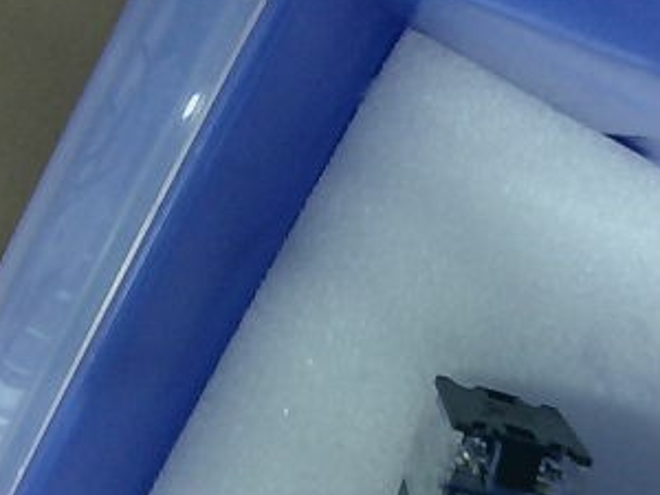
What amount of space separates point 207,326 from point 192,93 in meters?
0.06

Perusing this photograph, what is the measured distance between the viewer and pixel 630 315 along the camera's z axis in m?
0.23

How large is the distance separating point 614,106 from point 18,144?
145mm

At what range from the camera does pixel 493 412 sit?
0.701 feet

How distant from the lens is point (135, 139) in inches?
7.46

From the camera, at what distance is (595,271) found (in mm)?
227

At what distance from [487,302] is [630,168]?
0.04 meters

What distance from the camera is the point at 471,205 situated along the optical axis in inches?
8.90

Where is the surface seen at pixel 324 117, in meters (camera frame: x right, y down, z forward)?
(-0.001, -0.027, 0.214)

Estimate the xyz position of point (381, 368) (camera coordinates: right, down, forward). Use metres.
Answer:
(0.012, 0.028, 0.233)

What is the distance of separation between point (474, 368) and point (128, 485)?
0.269 ft

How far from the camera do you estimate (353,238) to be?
22.9cm

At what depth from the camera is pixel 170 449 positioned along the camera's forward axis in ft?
0.78

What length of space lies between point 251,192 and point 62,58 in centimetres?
7.2

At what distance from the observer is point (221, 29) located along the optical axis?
0.18 meters

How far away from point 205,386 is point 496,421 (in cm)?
6.9

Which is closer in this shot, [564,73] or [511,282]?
[564,73]

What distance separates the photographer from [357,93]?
8.74 inches

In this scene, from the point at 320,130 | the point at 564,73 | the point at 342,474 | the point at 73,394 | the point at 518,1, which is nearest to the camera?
the point at 518,1

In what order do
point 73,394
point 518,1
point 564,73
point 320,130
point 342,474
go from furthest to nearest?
point 342,474 → point 320,130 → point 73,394 → point 564,73 → point 518,1

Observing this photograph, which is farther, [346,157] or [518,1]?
[346,157]

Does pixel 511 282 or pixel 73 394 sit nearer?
pixel 73 394

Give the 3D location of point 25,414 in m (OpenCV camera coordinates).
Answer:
(-0.058, 0.032, 0.197)
